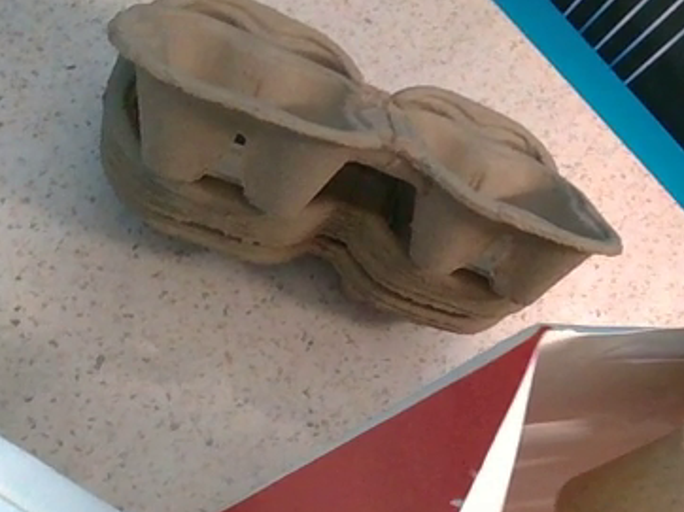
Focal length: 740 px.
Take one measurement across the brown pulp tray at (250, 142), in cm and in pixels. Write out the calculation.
Actual size ≈ 19.7 cm
Edge pixels: (111, 75), (570, 271)
Apparent size = sqrt((570 - 111)^2 + (271 - 75)^2) = 499 px
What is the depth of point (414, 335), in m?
0.41
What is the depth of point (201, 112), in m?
0.25
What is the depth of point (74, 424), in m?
0.32
